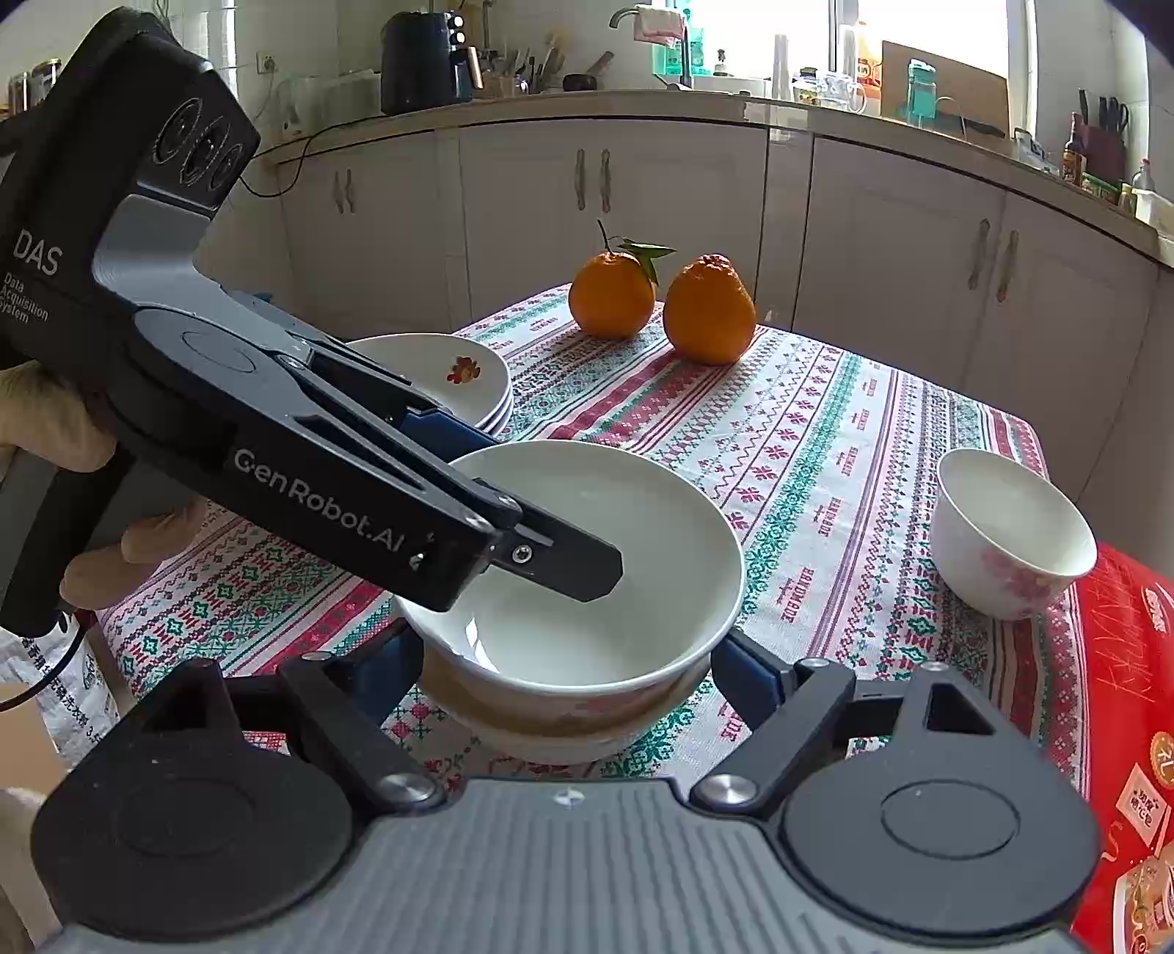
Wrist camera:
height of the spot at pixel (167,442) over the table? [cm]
15.3 cm
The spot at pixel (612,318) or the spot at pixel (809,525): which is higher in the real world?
The spot at pixel (612,318)
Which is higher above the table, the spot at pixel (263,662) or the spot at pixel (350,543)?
The spot at pixel (350,543)
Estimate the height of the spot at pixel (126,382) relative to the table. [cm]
16.5 cm
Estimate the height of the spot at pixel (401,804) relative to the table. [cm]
13.1 cm
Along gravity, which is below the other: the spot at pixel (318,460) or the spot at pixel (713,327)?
The spot at pixel (713,327)
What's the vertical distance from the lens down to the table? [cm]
19.2 cm
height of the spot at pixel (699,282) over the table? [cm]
7.4 cm
